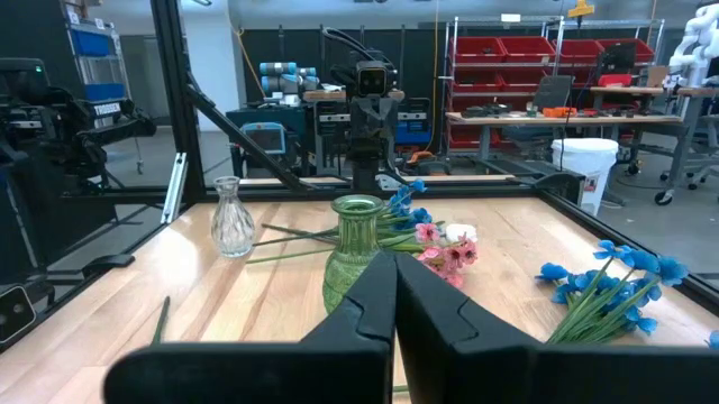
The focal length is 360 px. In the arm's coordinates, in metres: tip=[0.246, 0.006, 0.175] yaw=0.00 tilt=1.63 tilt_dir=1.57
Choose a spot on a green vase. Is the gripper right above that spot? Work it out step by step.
Green vase: at (358, 253)
Spot straight below the gripper: below the picture
Offset right in the picture: about -0.017 m
Offset up in the picture: about 0.207 m
Picture right, in the arm's axes = (cos(yaw), sin(yaw)) = (cos(0.00), sin(0.00)) = (1.000, 0.000)
Picture up, in the arm's axes = (-sin(yaw), cos(yaw)) = (0.000, 1.000)
Move = offset right * picture right + offset up * picture up = -0.017 * (1.000, 0.000) + 0.207 * (0.000, 1.000) = (-0.017, 0.207) m
Goal = tip + move = (0.246, 0.006) + (-0.017, 0.207) = (0.229, 0.213) m
Length of the move = sqrt((-0.017)^2 + 0.207^2) = 0.208 m
Lined up (within 0.02 m)? 0.208 >= 0.02, so no
